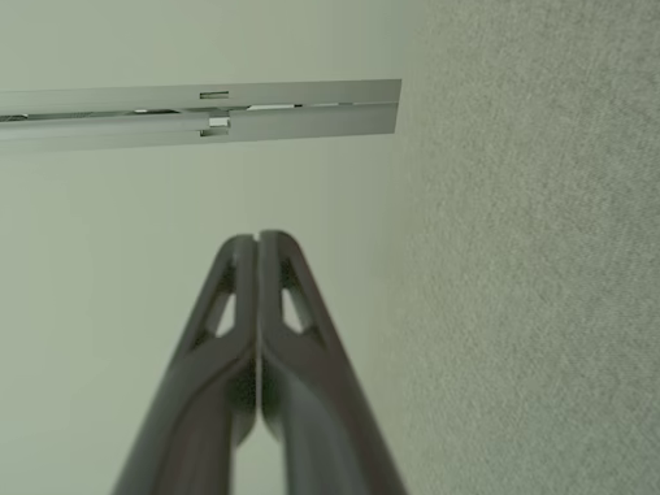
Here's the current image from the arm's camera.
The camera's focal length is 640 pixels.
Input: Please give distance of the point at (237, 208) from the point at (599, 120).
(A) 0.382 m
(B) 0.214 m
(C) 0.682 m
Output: (C)
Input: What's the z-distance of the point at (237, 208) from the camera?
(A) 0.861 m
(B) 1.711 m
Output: (A)
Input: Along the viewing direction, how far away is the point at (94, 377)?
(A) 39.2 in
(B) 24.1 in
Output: (A)
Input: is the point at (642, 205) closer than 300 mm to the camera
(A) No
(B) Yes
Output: (B)
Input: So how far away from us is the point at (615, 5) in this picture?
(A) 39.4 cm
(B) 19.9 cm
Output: (B)
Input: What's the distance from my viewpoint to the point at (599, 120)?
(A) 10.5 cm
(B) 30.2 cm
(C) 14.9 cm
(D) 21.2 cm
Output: (D)
